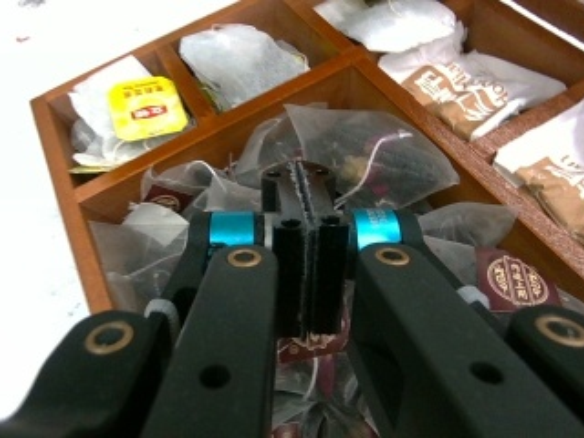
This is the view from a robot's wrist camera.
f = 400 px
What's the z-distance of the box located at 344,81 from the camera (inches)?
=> 6.2 in
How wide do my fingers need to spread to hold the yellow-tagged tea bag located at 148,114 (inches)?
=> 1.1 in
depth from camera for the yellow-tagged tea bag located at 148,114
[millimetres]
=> 158 mm
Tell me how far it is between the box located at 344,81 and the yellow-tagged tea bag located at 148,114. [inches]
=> 3.1 in
